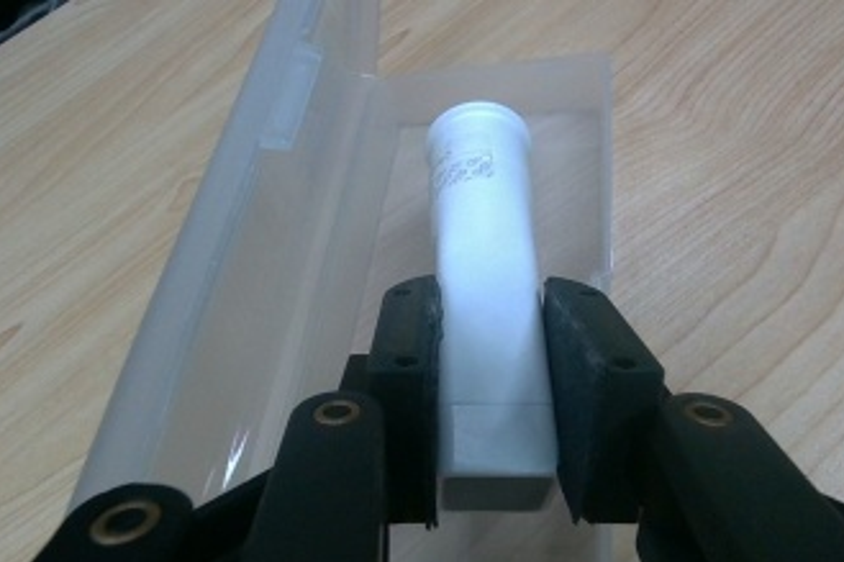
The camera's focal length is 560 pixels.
- Tell me if the white tube at x=486, y=242 would slide into a 30 mm opening without touching the sides. (Y/N)
- Y
- depth of the wooden table at x=793, y=193
(in mm)
- 145 mm
